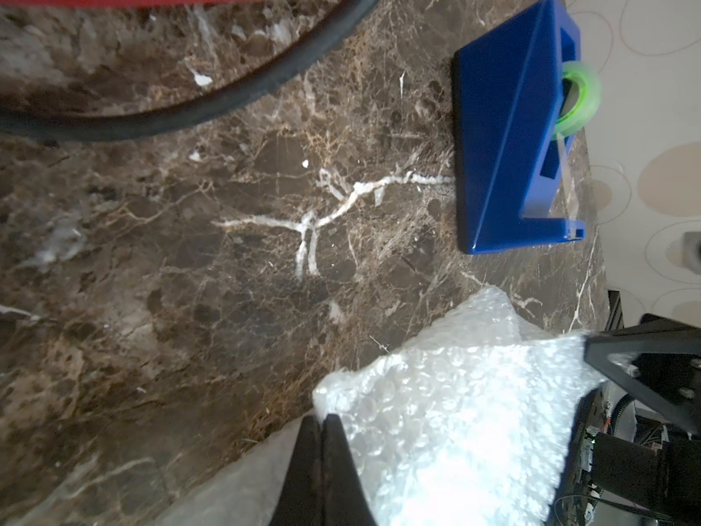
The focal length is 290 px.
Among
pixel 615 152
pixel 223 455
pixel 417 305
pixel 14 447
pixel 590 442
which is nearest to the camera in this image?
pixel 14 447

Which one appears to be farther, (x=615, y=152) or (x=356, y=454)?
(x=615, y=152)

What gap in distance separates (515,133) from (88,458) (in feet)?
0.910

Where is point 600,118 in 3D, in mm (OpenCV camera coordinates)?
(396, -218, 517)

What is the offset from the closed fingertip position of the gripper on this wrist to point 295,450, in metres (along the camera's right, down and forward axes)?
(-0.005, -0.004, -0.018)

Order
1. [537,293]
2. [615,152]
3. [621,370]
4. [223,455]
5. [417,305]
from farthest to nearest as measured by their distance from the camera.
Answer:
1. [615,152]
2. [537,293]
3. [621,370]
4. [417,305]
5. [223,455]

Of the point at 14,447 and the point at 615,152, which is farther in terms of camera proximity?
the point at 615,152

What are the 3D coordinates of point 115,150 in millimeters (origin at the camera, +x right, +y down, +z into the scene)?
(-85, -38, 98)

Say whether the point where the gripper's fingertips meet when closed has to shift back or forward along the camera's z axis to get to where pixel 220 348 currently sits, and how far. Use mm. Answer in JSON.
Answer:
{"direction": "forward", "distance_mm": 27}

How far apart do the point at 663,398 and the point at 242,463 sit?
294 mm

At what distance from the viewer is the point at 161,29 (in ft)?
0.354

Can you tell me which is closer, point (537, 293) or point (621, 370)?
point (621, 370)

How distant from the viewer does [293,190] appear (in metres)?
0.147

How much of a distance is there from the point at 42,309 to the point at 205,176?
0.070 meters

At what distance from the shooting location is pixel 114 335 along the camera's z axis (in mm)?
97

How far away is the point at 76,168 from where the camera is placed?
0.297 feet

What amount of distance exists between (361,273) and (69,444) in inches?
5.61

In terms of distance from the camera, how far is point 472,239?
239 millimetres

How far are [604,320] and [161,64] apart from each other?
2.254 feet

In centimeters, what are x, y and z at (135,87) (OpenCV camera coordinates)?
(-8.1, -6.2, 10.2)

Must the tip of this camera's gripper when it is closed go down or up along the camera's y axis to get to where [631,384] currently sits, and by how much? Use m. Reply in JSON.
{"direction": "down", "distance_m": 0.035}

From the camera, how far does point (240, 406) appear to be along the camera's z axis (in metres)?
0.127

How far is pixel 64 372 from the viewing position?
0.088m

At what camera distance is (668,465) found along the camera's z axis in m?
0.368

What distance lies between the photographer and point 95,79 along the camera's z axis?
94mm

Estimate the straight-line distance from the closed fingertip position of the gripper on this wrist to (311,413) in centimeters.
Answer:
6.1

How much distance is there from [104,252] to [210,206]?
0.041 metres
